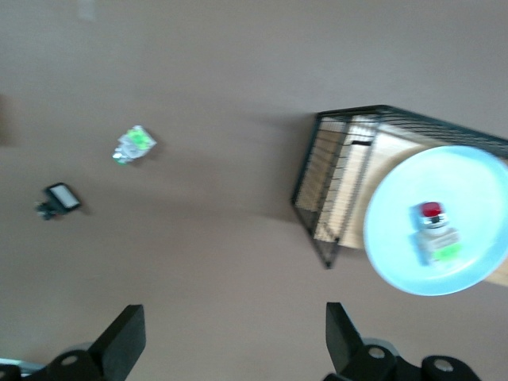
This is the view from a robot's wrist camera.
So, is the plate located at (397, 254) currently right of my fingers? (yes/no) yes
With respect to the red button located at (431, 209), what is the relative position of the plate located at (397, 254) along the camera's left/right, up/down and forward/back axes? left: 0.026 m, down: 0.056 m, forward: 0.028 m
